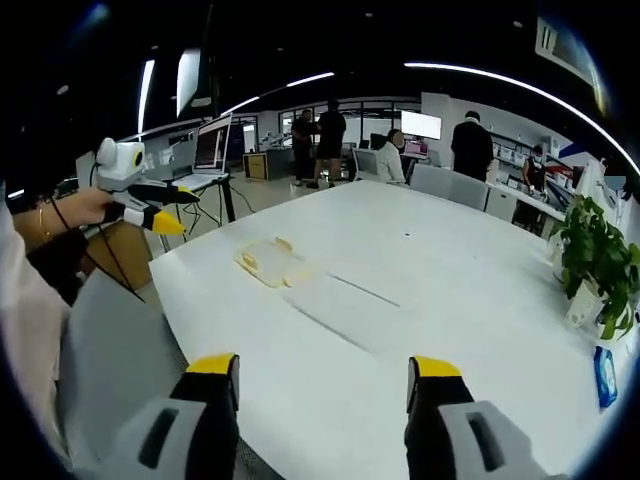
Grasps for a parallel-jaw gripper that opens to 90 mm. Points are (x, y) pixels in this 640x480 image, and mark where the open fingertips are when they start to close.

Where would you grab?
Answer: [[241, 261], [263, 272]]

